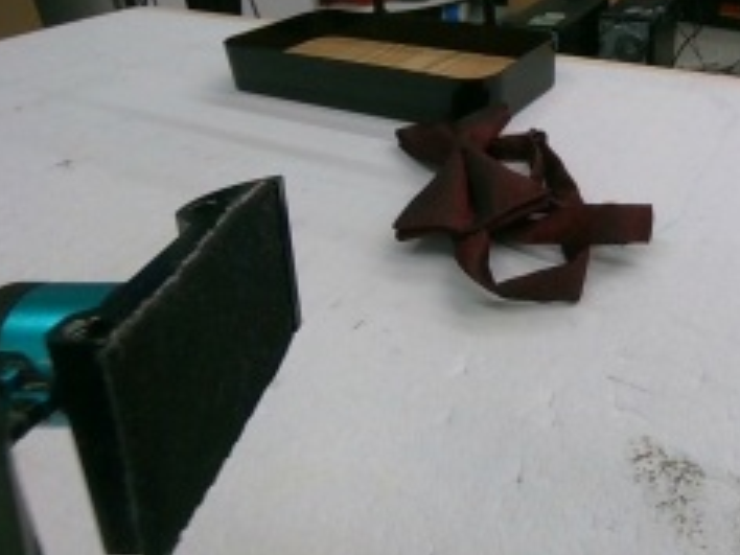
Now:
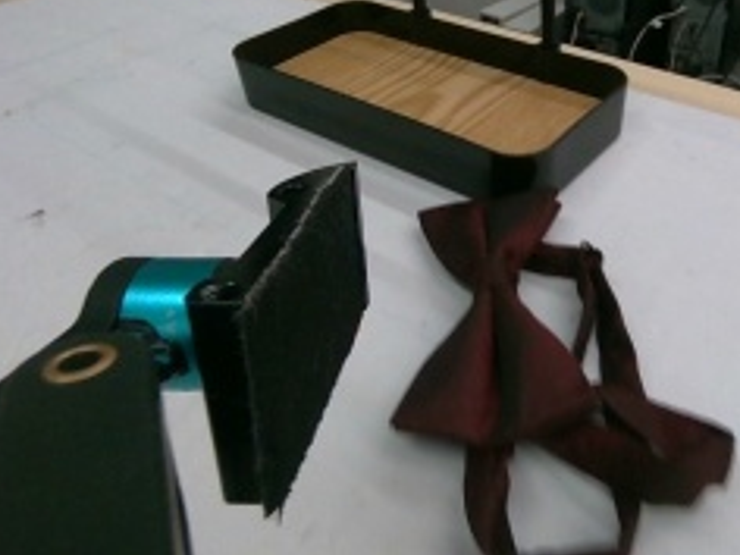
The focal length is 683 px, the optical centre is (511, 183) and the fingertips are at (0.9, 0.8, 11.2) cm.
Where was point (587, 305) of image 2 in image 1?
[537, 167]
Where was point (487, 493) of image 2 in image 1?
[473, 247]
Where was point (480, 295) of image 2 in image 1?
[452, 157]
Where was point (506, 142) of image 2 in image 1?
[463, 74]
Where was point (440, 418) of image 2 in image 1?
[431, 218]
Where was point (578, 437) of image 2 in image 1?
[536, 226]
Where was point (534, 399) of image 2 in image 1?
[503, 199]
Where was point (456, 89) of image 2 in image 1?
[417, 62]
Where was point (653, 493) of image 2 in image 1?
[596, 241]
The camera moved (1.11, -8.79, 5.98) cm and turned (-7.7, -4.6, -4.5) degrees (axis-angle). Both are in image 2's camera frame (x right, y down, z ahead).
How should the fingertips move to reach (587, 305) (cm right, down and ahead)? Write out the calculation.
Same point in image 1: (537, 167)
Lens distortion: small
With the camera's turn undone = (537, 167) rotated by (7.7, 4.6, 4.5) degrees = (598, 78)
Disparity in y = 78 − 305 = -227 px
Pixels from centre = 78 − 183 = -105 px
Depth = (focal length × move down − pixels from centre × move ahead) / disparity = (683 × (-8.79) − (-105) × 5.98) / (-227) = (-6003.57 − (-627.9)) / (-227) = -5375.67 / (-227) = 23.7 cm
Right of the camera = (x − centre x) × depth / focal length = (587 − 511) × 23.7 / 683 = 2.6 cm
Down from the camera = (y − centre y) × depth / focal length = (305 − 183) × 23.7 / 683 = 4.2 cm
Offset = (right, down, depth) − fingertips = (2.6, 4.2, 23.7) − (0.9, 0.8, 11.2) = (1.7, 3.4, 12.5) cm
Would closing now pinch that exact spot? no
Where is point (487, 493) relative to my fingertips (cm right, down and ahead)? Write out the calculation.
Same point in image 1: (473, 247)
Lens distortion: small
With the camera's turn undone = (473, 247) rotated by (7.7, 4.6, 4.5) degrees = (527, 154)
Disparity in y = 154 − 493 = -339 px
Pixels from centre = 154 − 183 = -29 px
Depth = (focal length × move down − pixels from centre × move ahead) / disparity = (683 × (-8.79) − (-29) × 5.98) / (-339) = (-6003.57 − (-173.42)) / (-339) = -5830.15 / (-339) = 17.2 cm
Right of the camera = (x − centre x) × depth / focal length = (487 − 511) × 17.2 / 683 = -0.6 cm
Down from the camera = (y − centre y) × depth / focal length = (493 − 183) × 17.2 / 683 = 7.8 cm
Offset = (right, down, depth) − fingertips = (-0.6, 7.8, 17.2) − (0.9, 0.8, 11.2) = (-1.5, 7.0, 6.0) cm
Would closing now pinch that exact spot? no
